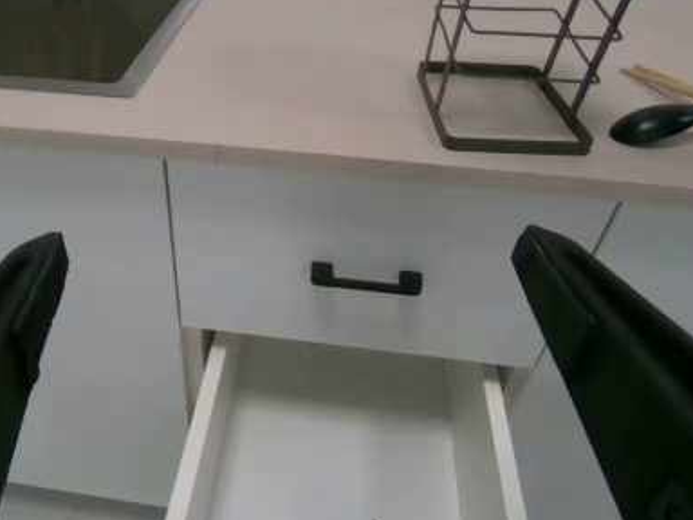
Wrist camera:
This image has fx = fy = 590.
Input: What is the distance between the camera and pixel [598, 168]?
1. 25.1 cm
2. 12.5 cm
3. 50.4 cm
Output: 3
Input: What is the distance between the camera and the open white drawer seen at [345, 459]?
1. 73.0 cm
2. 39.2 cm
Output: 1
Input: What is the distance between the camera and pixel [374, 295]?
1. 59.0 cm
2. 112.5 cm
3. 214.5 cm
4. 409.0 cm
Output: 1
Input: What is the distance between the camera and pixel [18, 222]?
1. 54.1 cm
2. 86.7 cm
3. 138.9 cm
4. 222.6 cm
Output: 1
Input: What is the distance between the camera and pixel [251, 44]?
1. 110.8 cm
2. 22.8 cm
3. 38.6 cm
4. 65.4 cm
Output: 4
Input: What is the distance between the camera and pixel [295, 219]?
1. 151.1 cm
2. 31.9 cm
3. 53.5 cm
4. 90.0 cm
Output: 3
